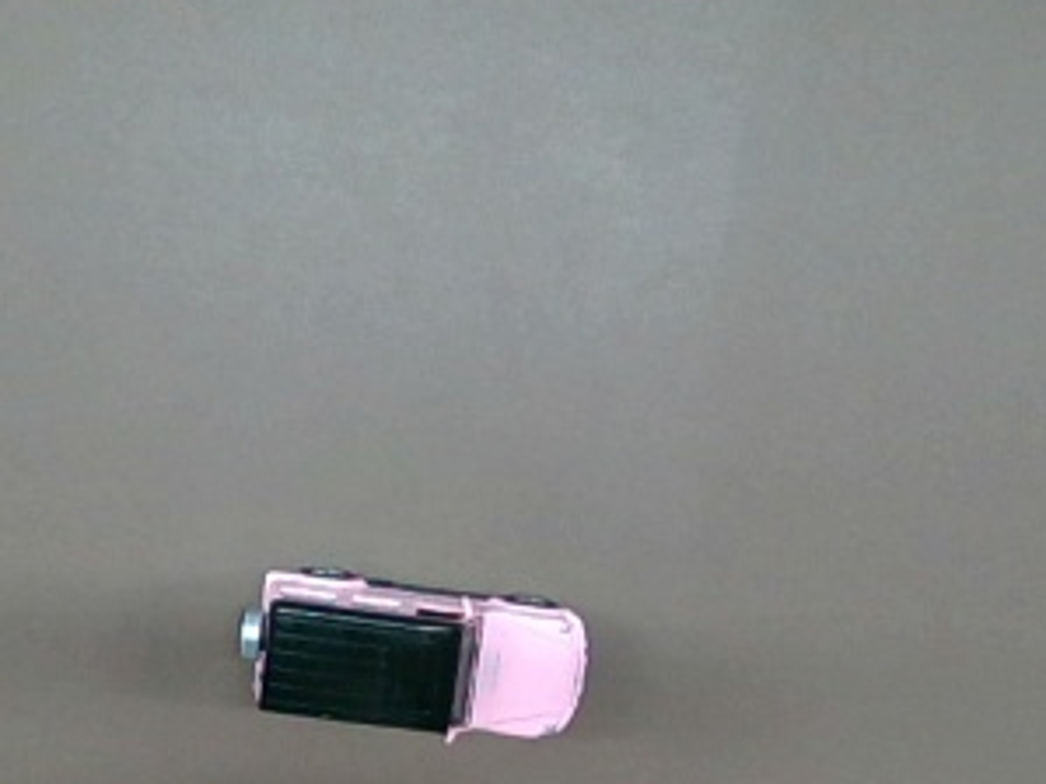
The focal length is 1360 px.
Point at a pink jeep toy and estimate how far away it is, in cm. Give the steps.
Pixel: (348, 649)
Edge pixels: (243, 634), (583, 680)
Size in pixels = sqrt((583 - 243)^2 + (680 - 634)^2) = 343 px
Physical size ≈ 12.7 cm
Depth = focal length * physical size / size in pixels = 1360 * 12.7 / 343 = 50.4 cm
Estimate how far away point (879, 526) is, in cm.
53.5
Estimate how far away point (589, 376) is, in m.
0.528
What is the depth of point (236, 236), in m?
0.522
